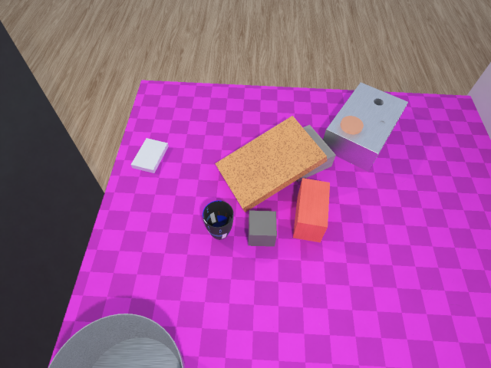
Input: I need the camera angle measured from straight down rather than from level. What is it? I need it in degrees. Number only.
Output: 34
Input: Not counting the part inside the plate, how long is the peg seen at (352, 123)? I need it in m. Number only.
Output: 0.007
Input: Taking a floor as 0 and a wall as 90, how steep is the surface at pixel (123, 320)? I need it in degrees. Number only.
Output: 87
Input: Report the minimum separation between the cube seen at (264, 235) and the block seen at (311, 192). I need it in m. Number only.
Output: 0.034
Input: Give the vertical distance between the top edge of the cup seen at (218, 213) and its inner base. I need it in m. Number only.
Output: 0.062
